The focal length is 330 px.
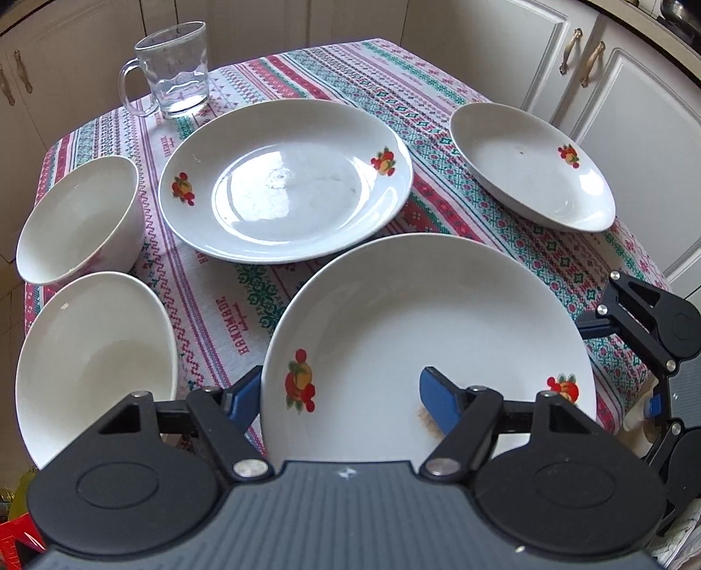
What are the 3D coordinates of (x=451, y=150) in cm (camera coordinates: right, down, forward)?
(10.0, -13.8, 28.0)

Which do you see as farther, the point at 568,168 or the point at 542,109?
the point at 542,109

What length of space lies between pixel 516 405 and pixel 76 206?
0.29 metres

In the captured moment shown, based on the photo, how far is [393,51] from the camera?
402mm

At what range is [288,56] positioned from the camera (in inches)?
14.53

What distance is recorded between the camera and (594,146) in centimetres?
57.5

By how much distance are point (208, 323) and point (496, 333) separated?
6.71 inches

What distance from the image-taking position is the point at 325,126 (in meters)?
0.26

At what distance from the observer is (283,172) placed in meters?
0.24

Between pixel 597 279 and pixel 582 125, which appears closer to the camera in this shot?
pixel 597 279

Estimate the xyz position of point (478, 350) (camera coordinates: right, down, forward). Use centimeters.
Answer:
(7.5, 3.1, 17.3)

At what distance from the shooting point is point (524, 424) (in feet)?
0.29

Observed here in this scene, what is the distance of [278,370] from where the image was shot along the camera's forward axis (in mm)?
139

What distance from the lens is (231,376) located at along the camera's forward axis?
0.17 metres

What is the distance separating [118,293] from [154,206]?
118mm

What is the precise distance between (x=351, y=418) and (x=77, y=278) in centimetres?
16.2

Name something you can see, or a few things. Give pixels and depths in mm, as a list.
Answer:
- table (438, 110): 318 mm

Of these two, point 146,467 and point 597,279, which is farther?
point 597,279
